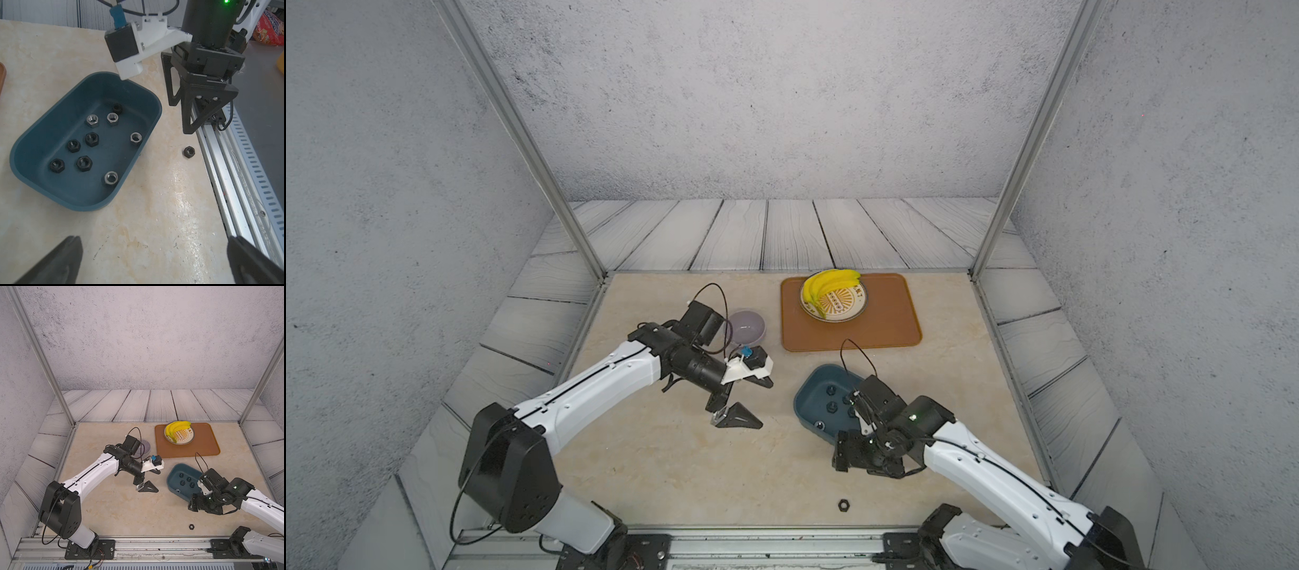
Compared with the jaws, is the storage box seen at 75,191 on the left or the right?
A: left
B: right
A

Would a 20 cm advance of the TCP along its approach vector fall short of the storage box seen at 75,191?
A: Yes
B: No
B

